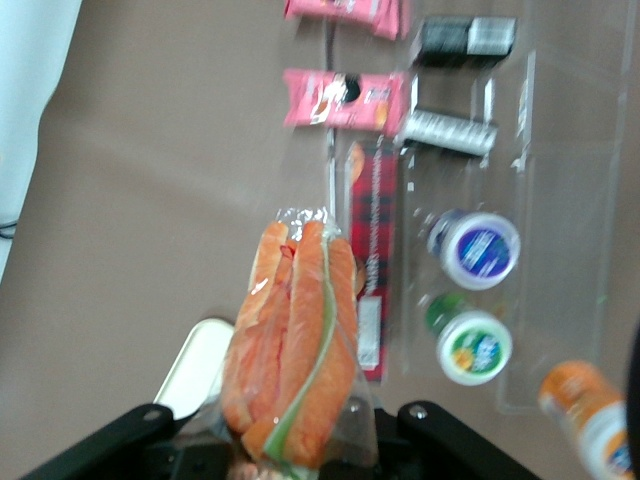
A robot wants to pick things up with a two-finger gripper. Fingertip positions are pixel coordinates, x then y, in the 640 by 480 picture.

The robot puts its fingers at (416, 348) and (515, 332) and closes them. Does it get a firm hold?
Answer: Yes

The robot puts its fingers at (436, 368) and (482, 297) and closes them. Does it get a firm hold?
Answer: Yes

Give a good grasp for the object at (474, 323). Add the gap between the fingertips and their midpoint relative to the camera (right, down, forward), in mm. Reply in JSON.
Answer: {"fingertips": [[427, 361], [505, 311]], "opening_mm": 82, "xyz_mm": [127, 86, 345]}

